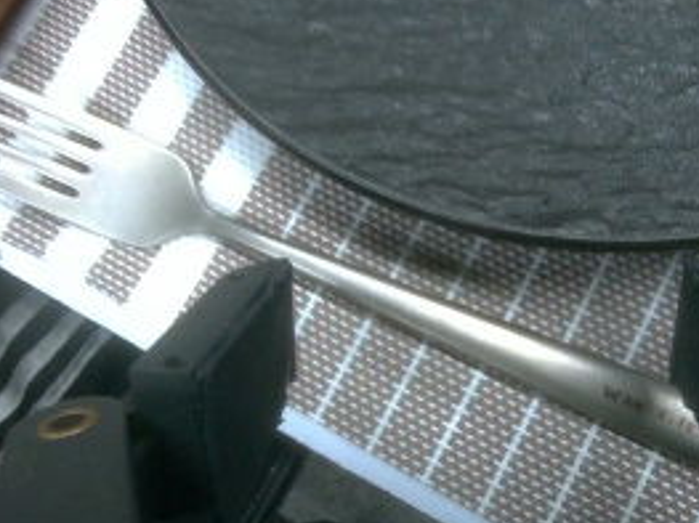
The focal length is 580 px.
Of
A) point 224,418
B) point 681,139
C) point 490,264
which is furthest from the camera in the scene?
point 490,264

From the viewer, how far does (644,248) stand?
0.094 metres

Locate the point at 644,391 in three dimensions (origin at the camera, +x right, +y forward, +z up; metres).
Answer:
(0.059, 0.108, -0.026)

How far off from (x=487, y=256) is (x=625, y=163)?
0.034m

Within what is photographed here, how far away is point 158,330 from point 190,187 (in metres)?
0.032

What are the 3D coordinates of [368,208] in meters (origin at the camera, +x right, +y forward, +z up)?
(0.004, 0.127, 0.012)

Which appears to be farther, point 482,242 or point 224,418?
point 482,242

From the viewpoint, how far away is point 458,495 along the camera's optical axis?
0.115 metres

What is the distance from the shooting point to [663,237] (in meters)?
0.093

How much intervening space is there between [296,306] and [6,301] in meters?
0.169

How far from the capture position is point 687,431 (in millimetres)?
105

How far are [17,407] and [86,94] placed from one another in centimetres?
17.0

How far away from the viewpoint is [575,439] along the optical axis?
0.112m

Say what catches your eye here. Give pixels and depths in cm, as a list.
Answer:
- silver fork [306,266]: 12.7 cm
- dark textured plate [572,67]: 10.9 cm

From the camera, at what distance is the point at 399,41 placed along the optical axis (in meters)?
0.114

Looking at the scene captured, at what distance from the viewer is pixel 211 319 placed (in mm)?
78

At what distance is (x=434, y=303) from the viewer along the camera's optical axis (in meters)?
0.120

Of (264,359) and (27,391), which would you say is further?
(27,391)
